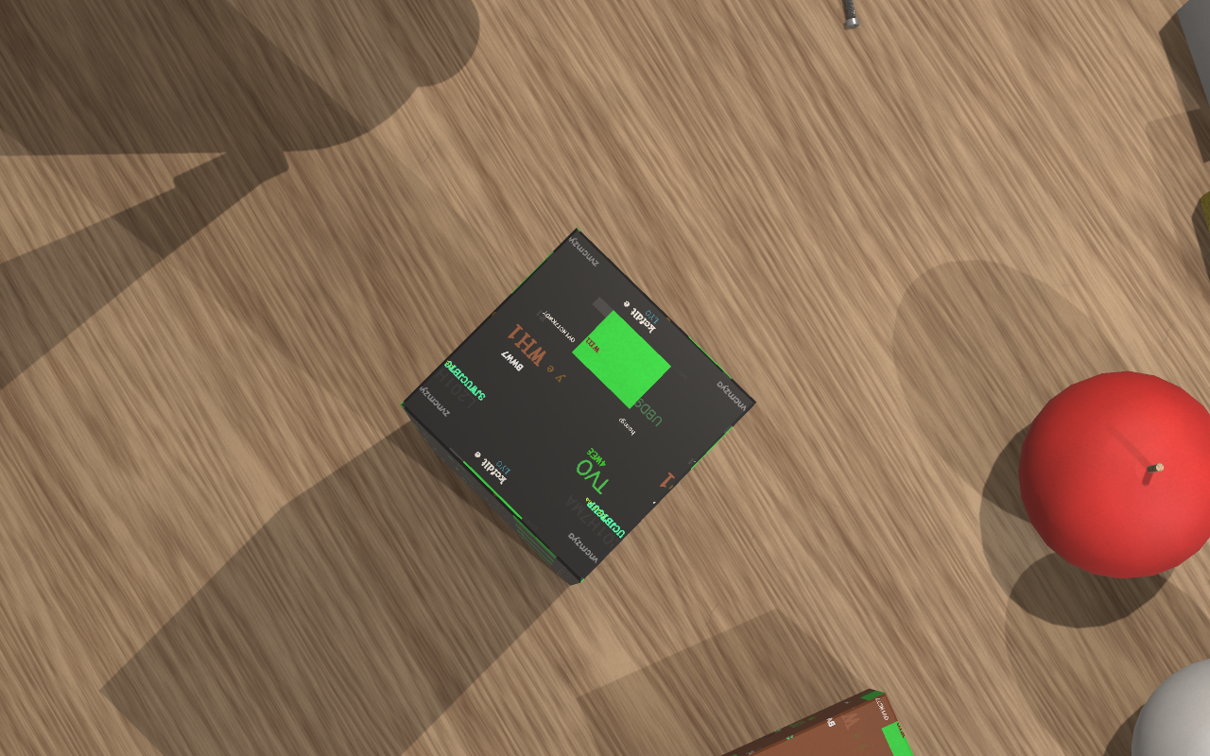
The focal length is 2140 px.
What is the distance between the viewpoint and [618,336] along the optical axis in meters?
0.57

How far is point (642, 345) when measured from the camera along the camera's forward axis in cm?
57.5

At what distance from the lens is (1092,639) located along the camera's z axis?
753 millimetres

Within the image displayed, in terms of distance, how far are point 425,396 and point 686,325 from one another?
20.5 cm

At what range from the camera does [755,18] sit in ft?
2.53

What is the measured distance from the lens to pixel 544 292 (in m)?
0.58

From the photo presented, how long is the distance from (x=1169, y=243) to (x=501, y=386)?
306mm

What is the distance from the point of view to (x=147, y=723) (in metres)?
0.74

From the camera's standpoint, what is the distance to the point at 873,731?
711mm

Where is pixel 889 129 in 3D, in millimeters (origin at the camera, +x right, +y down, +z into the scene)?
(102, -89, 769)

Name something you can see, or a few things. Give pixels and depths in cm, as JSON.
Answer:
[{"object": "box", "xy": [576, 407], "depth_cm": 57.3}]

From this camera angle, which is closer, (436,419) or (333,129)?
(436,419)

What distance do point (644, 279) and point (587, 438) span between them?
0.645 feet

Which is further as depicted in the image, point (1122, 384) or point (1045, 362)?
point (1045, 362)

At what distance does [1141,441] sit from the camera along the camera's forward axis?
0.70 metres

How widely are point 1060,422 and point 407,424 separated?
22.4 cm

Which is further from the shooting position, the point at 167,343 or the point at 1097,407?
the point at 167,343

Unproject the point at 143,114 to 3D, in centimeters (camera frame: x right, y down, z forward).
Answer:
(-16.4, -9.4, 76.1)
